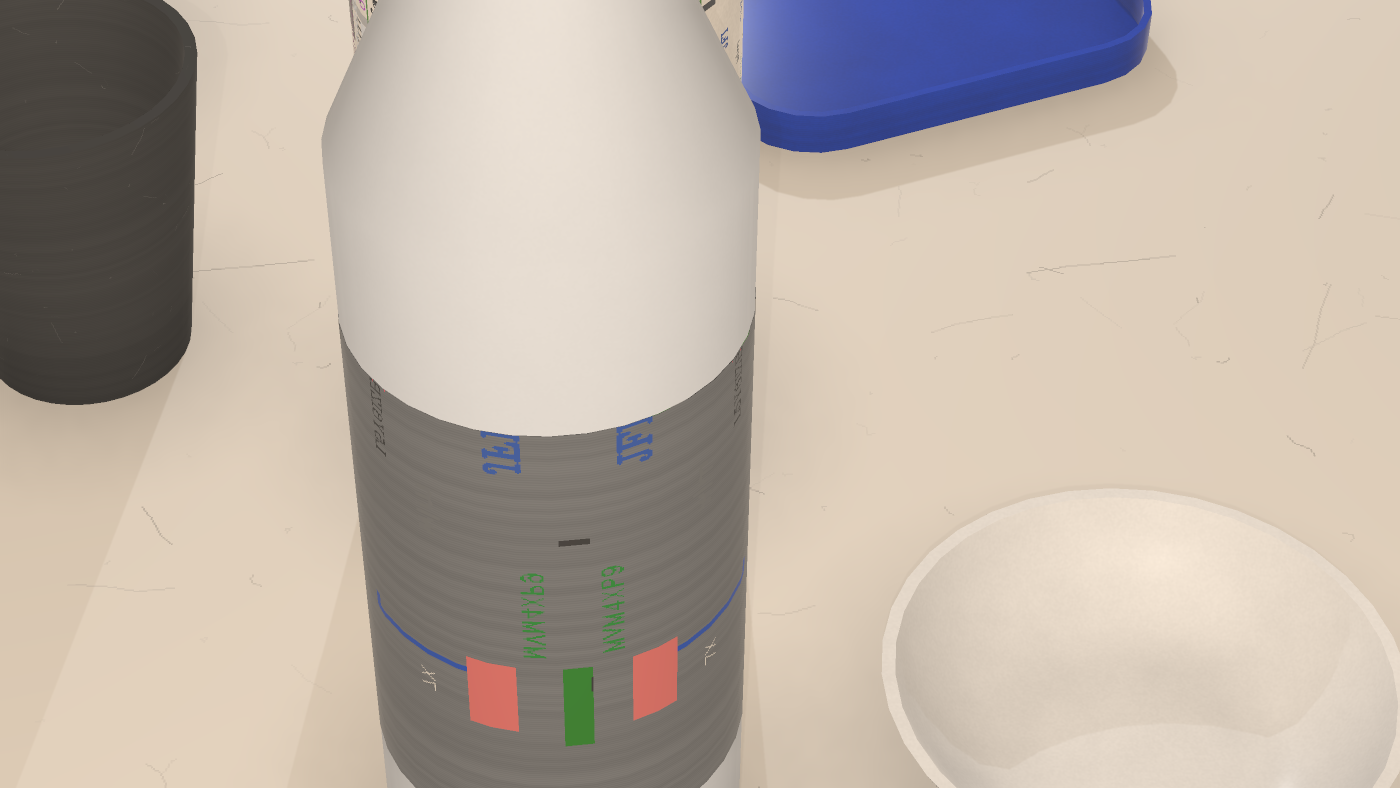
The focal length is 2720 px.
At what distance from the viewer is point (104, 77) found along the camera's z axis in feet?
2.276

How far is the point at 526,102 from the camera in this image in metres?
0.434

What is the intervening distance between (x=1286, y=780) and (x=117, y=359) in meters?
0.303

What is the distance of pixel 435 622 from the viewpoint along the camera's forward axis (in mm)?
509

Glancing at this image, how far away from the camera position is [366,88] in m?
0.451

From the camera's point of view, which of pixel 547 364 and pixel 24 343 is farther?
pixel 24 343

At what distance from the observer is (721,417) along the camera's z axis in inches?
19.23

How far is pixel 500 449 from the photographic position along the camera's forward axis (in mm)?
471

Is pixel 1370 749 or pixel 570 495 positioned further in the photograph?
pixel 1370 749

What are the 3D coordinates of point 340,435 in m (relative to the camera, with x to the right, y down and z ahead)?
(-0.091, 0.010, 0.686)

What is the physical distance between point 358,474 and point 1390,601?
0.269 m

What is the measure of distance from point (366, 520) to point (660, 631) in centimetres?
5.9

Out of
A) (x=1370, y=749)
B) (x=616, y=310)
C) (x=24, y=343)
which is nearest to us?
(x=616, y=310)

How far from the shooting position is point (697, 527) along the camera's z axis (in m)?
0.500

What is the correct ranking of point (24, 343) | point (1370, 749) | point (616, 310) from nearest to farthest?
point (616, 310) → point (1370, 749) → point (24, 343)

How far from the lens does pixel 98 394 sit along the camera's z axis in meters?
0.692

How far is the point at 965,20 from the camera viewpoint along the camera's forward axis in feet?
2.688

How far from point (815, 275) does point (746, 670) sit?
0.144 meters

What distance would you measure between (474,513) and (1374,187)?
14.68 inches

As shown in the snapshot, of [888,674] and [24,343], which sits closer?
[888,674]

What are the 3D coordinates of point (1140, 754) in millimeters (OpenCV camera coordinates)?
(98, 80, 607)

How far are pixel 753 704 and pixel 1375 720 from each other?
0.138 metres

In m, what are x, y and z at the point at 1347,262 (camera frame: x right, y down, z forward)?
(0.176, -0.036, 0.741)
